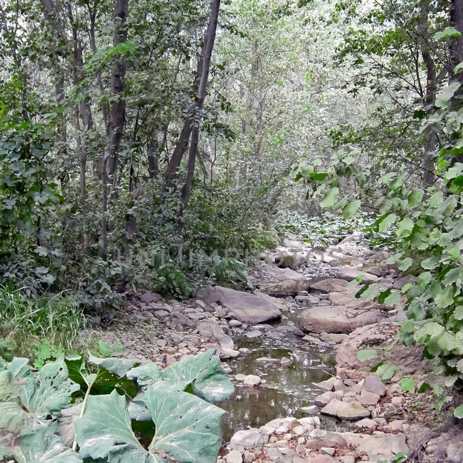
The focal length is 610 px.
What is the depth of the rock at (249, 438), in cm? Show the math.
Edges: (230, 439), (268, 437)
True span: about 27.4 cm
Span in the image = sqrt((268 - 230)^2 + (439 - 437)^2) = 38 px
Distance from the camera = focal length * true span / span in the image = 610 * 27.4 / 38 = 439.8 cm
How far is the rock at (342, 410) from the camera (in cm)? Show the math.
Edges: (321, 408), (370, 414)
True span: about 38.7 cm
Span in the image = sqrt((370 - 321)^2 + (414 - 408)^2) = 49 px
Distance from the camera = focal length * true span / span in the image = 610 * 38.7 / 49 = 481.8 cm
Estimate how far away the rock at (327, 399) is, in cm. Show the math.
Edges: (314, 403), (342, 392)
True span: about 26.0 cm
Span in the image = sqrt((342 - 314)^2 + (403 - 392)^2) = 30 px
Distance from the camera = focal length * true span / span in the image = 610 * 26.0 / 30 = 528.7 cm
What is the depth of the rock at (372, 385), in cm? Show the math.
Edges: (363, 380), (386, 388)
True span: about 20.0 cm
Span in the image = sqrt((386 - 363)^2 + (388 - 380)^2) = 24 px
Distance from the camera = focal length * true span / span in the image = 610 * 20.0 / 24 = 508.3 cm
